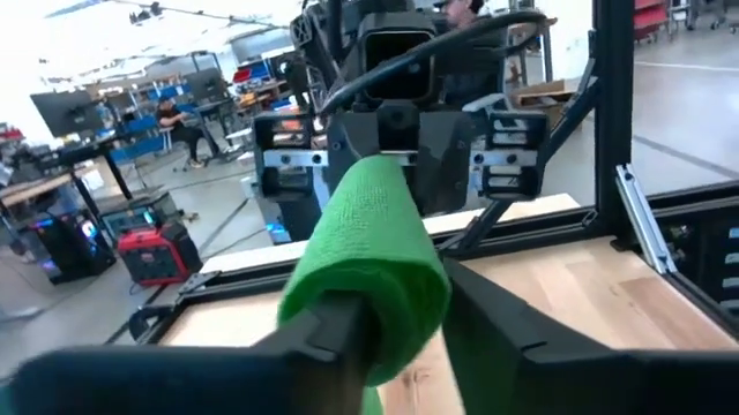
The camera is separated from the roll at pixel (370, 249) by 8.6 centimetres.
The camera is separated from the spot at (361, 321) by 7.2 centimetres.
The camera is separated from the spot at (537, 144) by 22.6 centimetres.
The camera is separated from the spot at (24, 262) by 339.8 centimetres.
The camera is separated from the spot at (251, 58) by 490.1 centimetres.
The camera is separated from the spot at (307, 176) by 24.6 centimetres.
